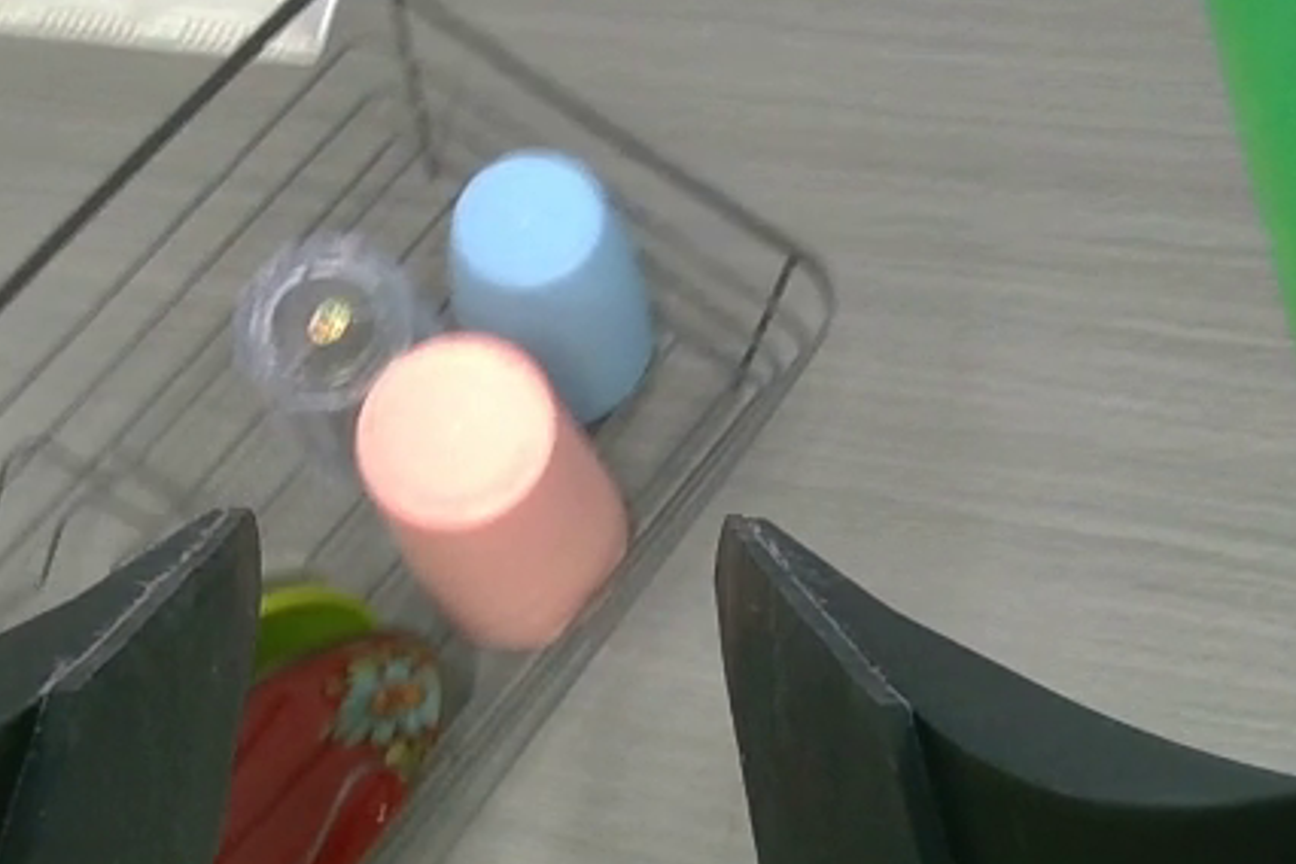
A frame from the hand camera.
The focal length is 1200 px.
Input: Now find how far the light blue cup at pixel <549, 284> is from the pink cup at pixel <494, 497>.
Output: 84 mm.
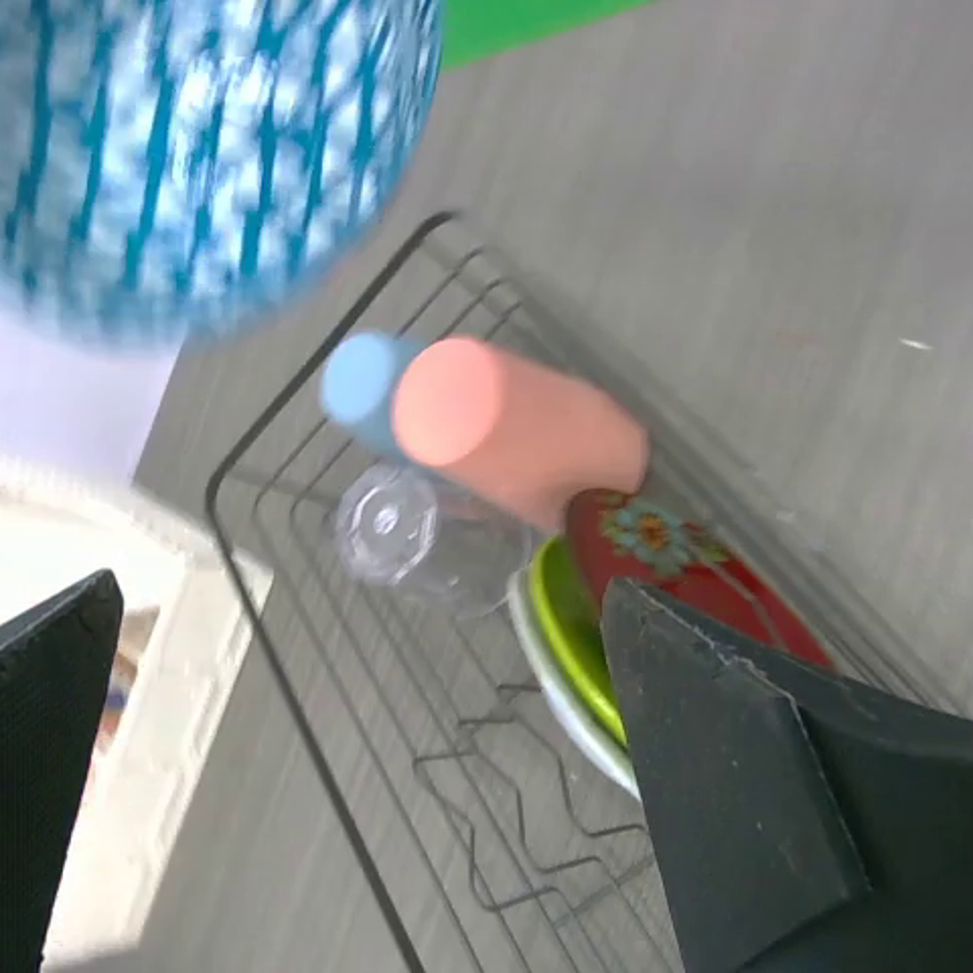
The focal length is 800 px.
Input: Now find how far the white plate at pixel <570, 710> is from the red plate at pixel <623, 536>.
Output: 105 mm.
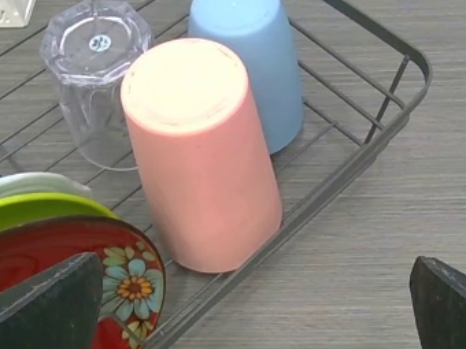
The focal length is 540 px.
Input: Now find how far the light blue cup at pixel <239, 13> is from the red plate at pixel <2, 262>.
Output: 181 mm.
